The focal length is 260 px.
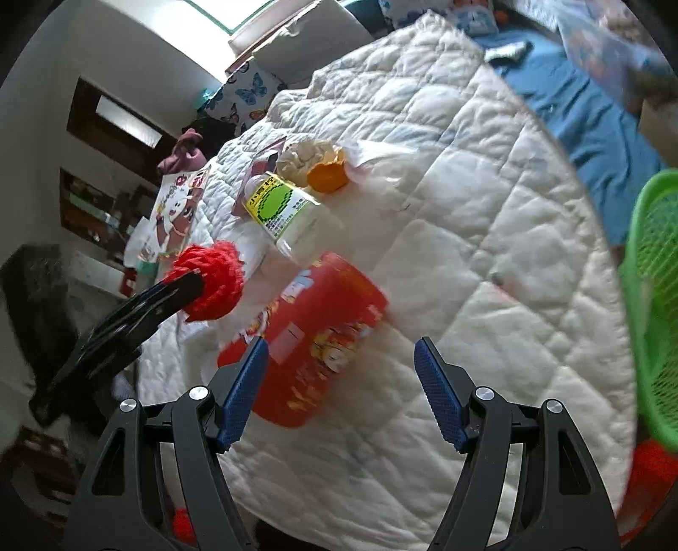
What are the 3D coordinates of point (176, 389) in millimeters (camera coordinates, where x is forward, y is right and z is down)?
(326, -261, 184)

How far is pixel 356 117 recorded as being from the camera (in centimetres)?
29.6

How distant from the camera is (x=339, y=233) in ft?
0.777

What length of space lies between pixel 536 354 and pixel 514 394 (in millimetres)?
26

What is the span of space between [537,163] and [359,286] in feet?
0.554

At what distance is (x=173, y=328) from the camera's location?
0.396 m

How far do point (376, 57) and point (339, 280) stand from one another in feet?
1.344

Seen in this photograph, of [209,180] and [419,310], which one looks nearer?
[419,310]

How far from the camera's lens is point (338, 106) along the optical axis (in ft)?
1.094

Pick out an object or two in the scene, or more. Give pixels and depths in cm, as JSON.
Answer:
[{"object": "red snack tub", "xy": [305, 339], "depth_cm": 14.0}]

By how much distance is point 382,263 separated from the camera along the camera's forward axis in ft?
0.660

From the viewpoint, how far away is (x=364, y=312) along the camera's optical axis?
15.1 cm

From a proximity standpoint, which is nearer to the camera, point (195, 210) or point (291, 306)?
point (291, 306)

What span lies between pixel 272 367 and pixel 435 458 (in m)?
0.116

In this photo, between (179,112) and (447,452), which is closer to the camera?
(447,452)

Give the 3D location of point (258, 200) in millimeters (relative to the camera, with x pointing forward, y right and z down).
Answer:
(257, -87, -76)

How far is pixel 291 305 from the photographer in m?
0.149

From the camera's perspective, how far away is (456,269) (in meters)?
0.165
